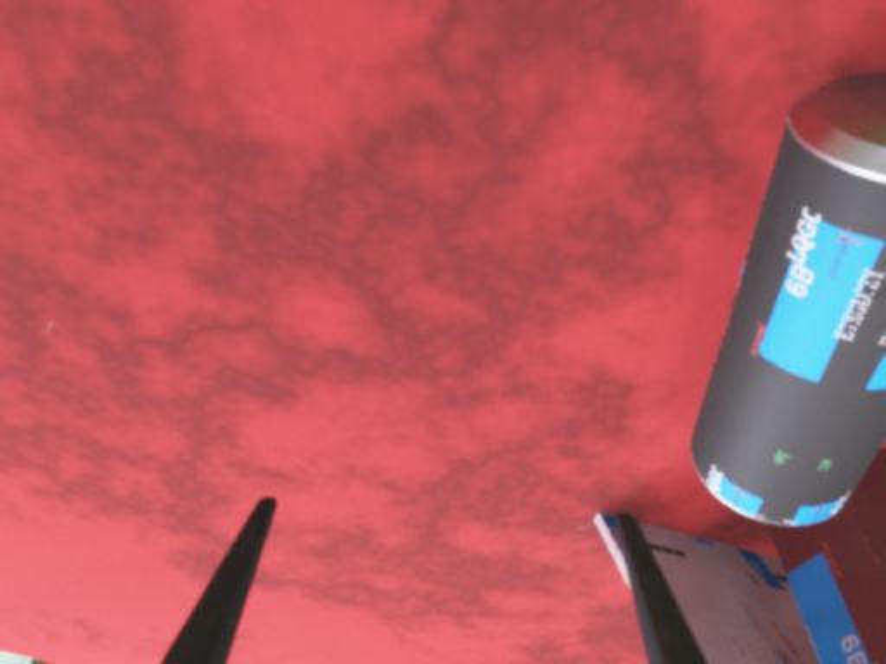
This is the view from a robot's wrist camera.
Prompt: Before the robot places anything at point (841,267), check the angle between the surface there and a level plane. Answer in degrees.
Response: 39°

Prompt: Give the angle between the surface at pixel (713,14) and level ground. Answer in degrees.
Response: 0°

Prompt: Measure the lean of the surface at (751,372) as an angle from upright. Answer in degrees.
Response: 27°

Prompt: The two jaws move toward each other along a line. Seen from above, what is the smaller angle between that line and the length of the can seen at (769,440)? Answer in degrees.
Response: 85°

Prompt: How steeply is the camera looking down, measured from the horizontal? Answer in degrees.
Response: 47°

